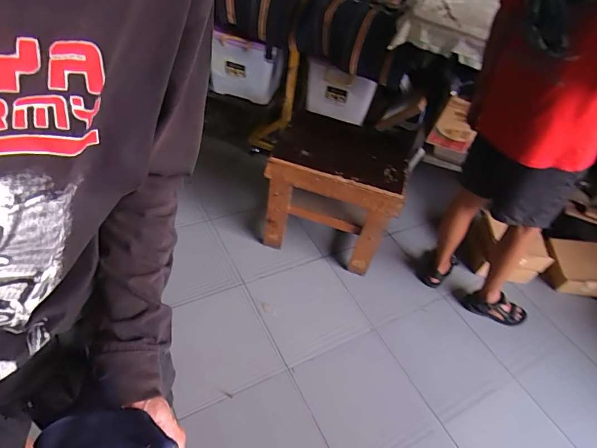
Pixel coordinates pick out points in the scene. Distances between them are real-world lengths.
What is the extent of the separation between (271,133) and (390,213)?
0.86 meters

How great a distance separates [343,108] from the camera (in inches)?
69.17

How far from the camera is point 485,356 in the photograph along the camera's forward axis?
1.50 m

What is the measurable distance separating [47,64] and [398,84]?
1646 mm

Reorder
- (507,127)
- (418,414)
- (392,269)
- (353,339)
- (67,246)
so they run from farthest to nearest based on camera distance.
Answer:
(392,269) → (353,339) → (418,414) → (507,127) → (67,246)

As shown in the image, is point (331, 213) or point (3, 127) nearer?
point (3, 127)

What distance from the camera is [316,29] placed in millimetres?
1498

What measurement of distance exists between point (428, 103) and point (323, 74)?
474mm

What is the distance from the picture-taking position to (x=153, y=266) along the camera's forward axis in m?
0.43

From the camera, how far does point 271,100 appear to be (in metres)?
1.97

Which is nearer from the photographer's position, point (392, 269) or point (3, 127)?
point (3, 127)

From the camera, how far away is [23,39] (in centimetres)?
19.7

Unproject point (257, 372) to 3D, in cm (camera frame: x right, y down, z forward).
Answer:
(-14.1, 51.4, 133.7)

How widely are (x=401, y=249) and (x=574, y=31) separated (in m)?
1.19

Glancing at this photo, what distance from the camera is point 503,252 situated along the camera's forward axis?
1479 mm

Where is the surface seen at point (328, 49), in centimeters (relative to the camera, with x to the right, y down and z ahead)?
(11.7, -68.5, 151.7)

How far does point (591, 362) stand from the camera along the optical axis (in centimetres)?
154.6

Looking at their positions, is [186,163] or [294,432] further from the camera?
[294,432]

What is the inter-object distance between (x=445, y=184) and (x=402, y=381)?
801 mm

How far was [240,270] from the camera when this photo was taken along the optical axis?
1596 millimetres

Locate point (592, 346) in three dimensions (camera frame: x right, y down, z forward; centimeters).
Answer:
(117.6, 48.8, 154.2)

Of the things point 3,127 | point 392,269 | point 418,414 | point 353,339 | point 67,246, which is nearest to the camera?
point 3,127

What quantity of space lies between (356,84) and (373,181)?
53.0 cm
